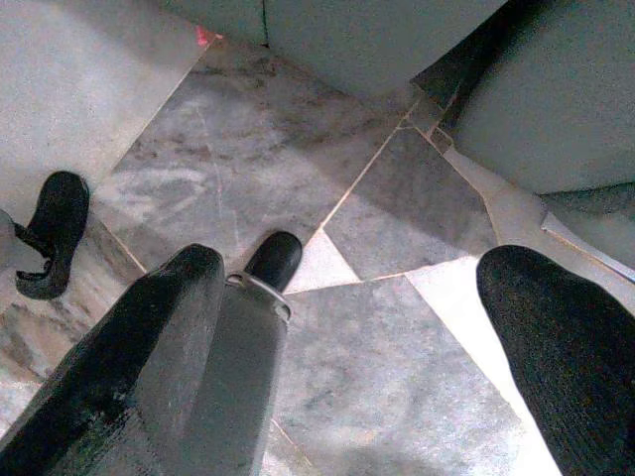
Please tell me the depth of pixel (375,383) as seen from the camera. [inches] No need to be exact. Estimated at 26 in.
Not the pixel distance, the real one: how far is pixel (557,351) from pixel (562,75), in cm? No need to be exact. 32 cm or so.
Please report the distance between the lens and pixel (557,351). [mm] The depth is 71 mm.
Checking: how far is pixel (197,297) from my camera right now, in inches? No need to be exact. About 3 in from the camera.
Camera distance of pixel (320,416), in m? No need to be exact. I'd estimate 0.65 m.
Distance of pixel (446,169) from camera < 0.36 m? no
